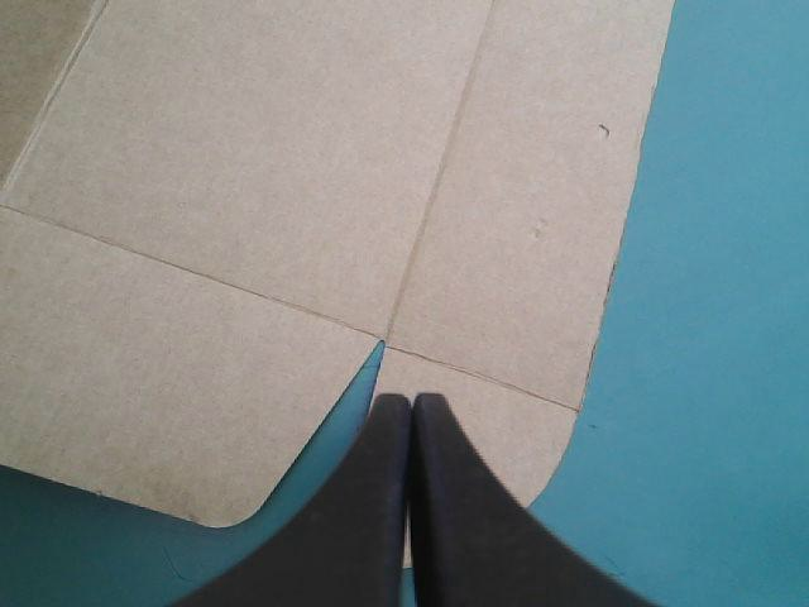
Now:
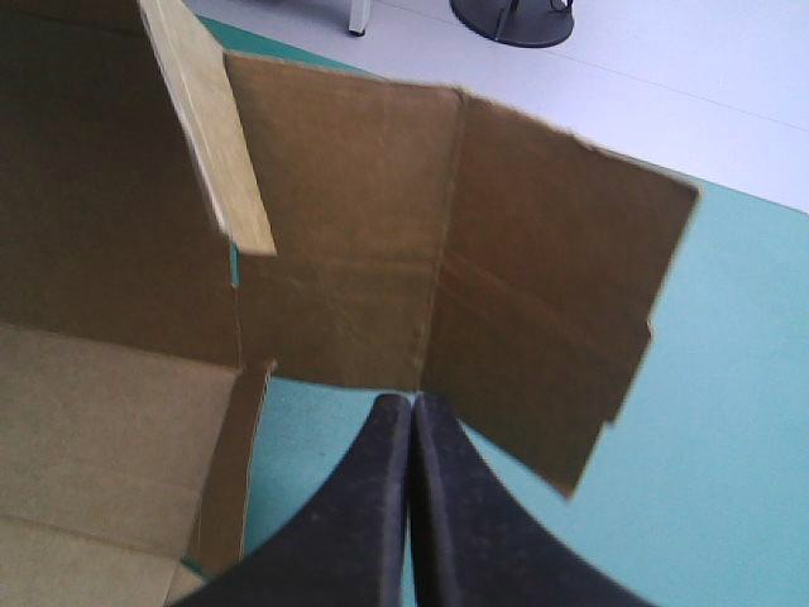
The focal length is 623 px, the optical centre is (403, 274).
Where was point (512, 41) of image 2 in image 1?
out of view
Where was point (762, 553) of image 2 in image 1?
out of view
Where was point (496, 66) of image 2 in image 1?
out of view
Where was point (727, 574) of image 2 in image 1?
out of view
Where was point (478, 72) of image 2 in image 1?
out of view
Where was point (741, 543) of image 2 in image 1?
out of view
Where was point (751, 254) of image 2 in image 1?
out of view
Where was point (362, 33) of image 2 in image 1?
out of view
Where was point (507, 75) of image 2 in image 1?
out of view
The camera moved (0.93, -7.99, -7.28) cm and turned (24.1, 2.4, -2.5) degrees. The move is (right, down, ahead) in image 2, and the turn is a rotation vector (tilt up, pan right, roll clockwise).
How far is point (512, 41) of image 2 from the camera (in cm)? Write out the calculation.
In image 1: out of view, so can't triangulate
Depth ≈ 237.4 cm
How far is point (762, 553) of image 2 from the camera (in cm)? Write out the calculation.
In image 1: out of view, so can't triangulate
Depth ≈ 42.4 cm
